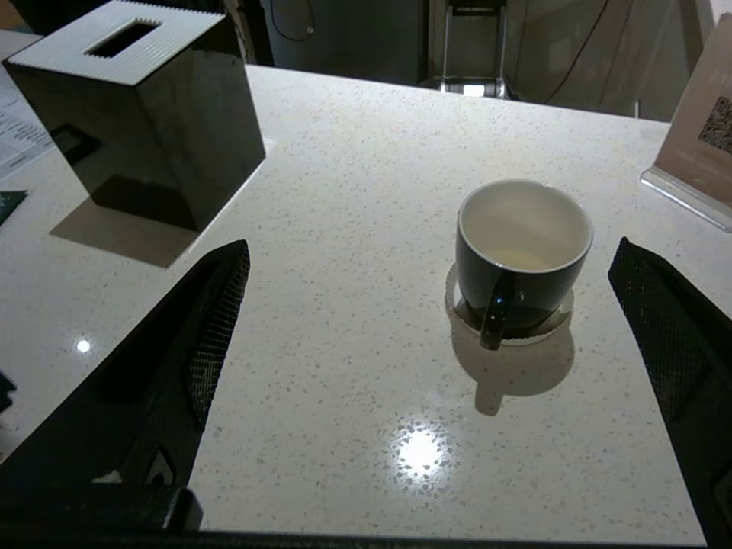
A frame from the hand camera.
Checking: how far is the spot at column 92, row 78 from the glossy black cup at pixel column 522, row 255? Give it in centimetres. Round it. 35 centimetres
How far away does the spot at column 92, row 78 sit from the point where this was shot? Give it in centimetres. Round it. 38 centimetres
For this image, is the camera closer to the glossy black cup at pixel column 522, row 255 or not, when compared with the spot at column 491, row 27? yes
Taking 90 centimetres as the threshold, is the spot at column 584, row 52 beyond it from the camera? yes
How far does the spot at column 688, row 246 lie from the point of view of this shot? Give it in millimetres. 414 millimetres
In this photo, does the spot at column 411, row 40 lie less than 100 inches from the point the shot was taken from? yes
